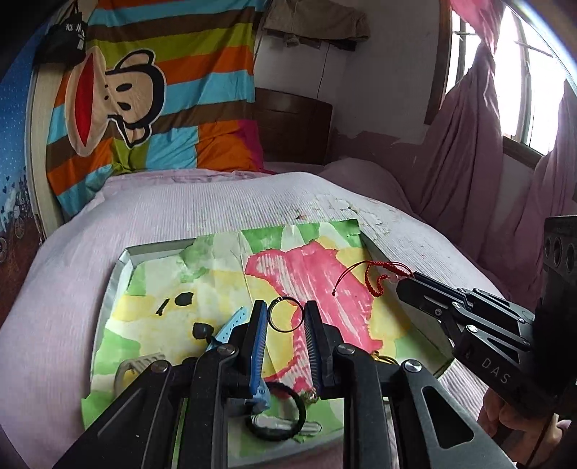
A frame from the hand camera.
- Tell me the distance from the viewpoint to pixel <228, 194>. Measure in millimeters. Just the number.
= 409
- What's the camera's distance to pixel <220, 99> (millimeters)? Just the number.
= 1036
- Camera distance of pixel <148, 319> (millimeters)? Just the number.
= 196
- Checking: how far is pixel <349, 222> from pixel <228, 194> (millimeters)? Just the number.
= 232
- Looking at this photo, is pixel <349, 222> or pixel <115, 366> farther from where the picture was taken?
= pixel <349, 222>
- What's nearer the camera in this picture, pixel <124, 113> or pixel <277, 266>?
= pixel <277, 266>
